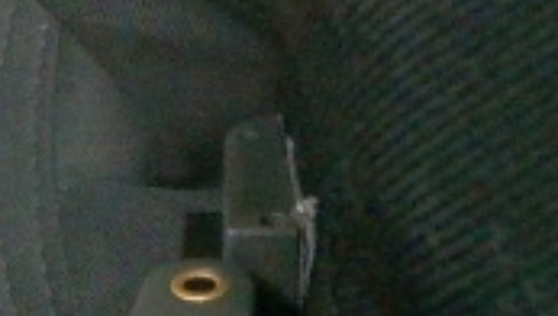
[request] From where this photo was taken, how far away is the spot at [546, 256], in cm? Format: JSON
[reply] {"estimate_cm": 5.4}
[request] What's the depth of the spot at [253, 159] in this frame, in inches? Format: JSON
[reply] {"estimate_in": 4.2}
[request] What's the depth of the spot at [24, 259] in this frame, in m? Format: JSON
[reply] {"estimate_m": 0.147}
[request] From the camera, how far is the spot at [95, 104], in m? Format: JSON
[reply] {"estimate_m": 0.159}
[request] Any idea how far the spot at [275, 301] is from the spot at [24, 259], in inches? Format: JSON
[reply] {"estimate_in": 3.2}
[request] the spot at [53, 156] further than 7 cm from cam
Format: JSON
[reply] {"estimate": true}
